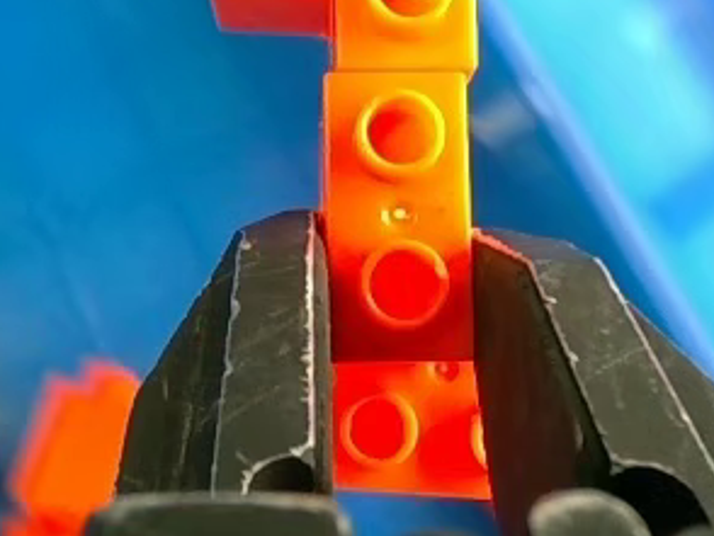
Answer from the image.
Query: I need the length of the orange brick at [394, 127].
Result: 32 millimetres.
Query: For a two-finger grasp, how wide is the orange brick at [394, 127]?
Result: 16 millimetres.
